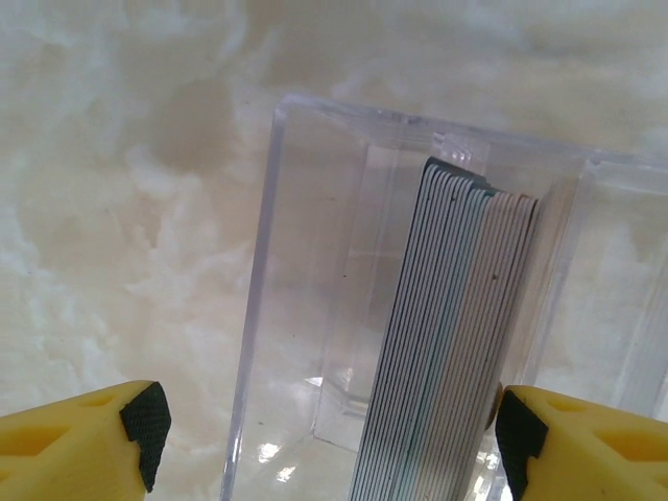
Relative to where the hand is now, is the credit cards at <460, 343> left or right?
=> Right, judging by the image.
